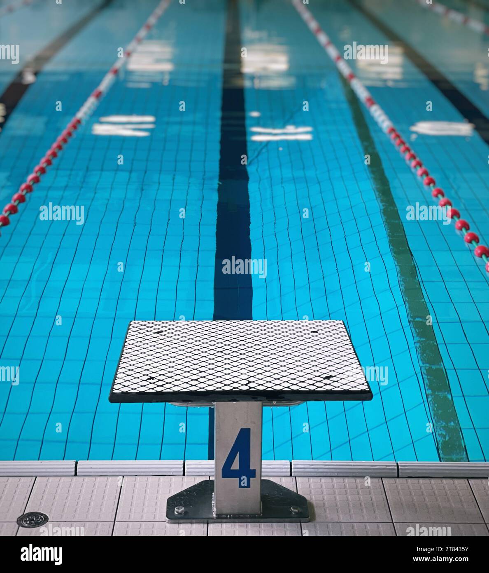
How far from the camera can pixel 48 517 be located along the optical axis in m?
2.43

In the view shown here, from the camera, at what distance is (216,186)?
525 centimetres

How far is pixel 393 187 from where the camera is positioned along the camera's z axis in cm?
515

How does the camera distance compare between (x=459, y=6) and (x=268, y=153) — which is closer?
(x=268, y=153)

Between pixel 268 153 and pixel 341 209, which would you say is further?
pixel 268 153

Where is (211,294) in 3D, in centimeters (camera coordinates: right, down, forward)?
(-17, 4, 406)

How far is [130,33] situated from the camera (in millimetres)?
10273

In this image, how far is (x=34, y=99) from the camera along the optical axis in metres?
7.07

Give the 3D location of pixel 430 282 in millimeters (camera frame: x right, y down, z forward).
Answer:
(969, -23, 4059)

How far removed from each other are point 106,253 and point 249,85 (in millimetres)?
3689

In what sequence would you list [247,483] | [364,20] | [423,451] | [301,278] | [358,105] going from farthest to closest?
[364,20] → [358,105] → [301,278] → [423,451] → [247,483]

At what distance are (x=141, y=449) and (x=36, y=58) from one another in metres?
6.76

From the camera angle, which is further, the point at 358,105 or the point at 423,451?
the point at 358,105

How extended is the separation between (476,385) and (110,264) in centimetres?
206

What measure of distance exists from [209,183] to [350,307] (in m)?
1.79

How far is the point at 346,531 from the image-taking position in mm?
2406

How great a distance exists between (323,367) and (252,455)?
348 millimetres

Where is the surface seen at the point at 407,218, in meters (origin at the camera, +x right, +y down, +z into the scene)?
(0.99, -0.41, 4.73)

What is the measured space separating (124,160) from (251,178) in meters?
0.98

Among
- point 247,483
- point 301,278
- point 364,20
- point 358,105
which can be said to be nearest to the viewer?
point 247,483

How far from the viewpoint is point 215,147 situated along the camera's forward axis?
593 cm

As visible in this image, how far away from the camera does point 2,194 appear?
16.7 ft

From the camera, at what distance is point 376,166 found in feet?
18.0
